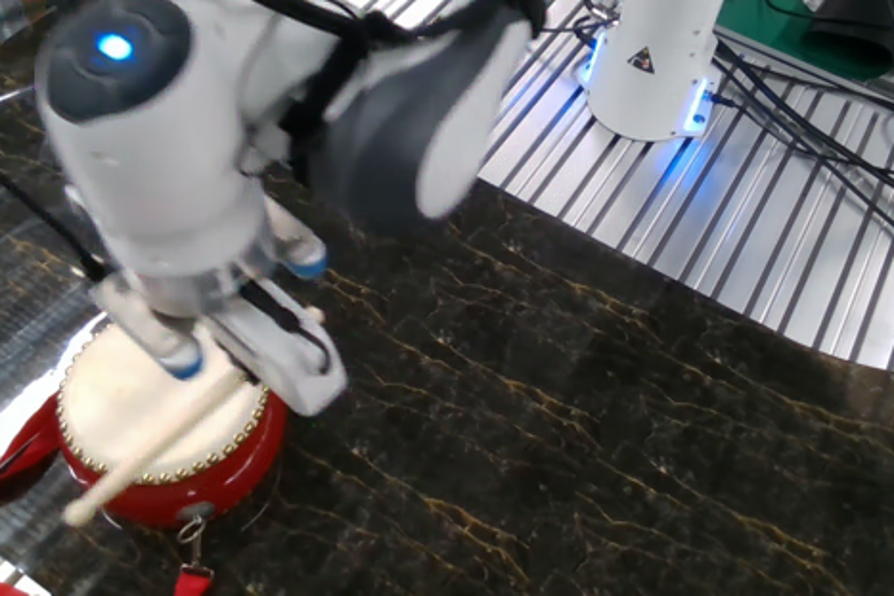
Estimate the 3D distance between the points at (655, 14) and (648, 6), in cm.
1.2
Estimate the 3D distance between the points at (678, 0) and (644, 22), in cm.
5.4
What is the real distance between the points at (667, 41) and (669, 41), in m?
0.002
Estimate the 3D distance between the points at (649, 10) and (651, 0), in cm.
1.3
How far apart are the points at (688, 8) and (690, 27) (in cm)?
2.9
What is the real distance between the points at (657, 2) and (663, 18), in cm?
2.0
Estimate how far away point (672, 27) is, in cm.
99.9
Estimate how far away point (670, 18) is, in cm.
98.9
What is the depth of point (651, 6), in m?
0.990
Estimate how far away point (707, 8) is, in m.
0.985
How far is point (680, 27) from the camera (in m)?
0.999
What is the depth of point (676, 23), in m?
0.994
